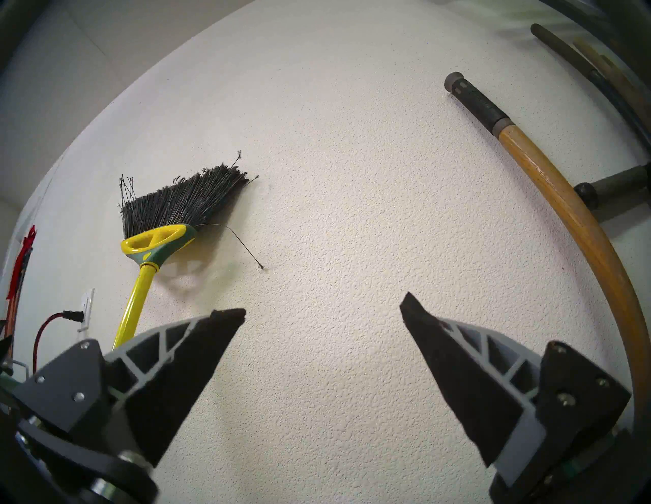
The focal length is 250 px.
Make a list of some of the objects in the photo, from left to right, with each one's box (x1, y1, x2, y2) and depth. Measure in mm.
- white wall outlet: [77, 288, 95, 339], 578 mm
- yellow broom: [113, 163, 248, 349], 512 mm
- black tool handle: [445, 72, 513, 137], 330 mm

